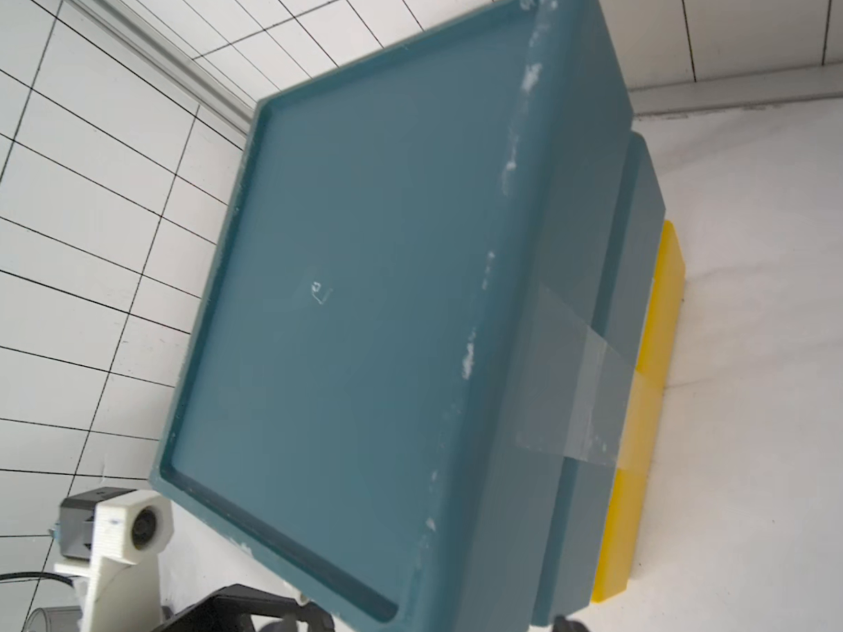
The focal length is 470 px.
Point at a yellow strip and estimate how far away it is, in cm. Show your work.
Position in the image: (668, 279)
Endpoints: (608, 597), (676, 236)
Size in the image = sqrt((676 - 608)^2 + (597 - 236)^2) = 367 px
Real size ≈ 20.6 cm
Depth = focal length * real size / size in the image = 470 * 20.6 / 367 = 26.4 cm
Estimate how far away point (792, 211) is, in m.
0.294
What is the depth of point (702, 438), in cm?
29.4
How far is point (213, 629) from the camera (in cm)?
23.2
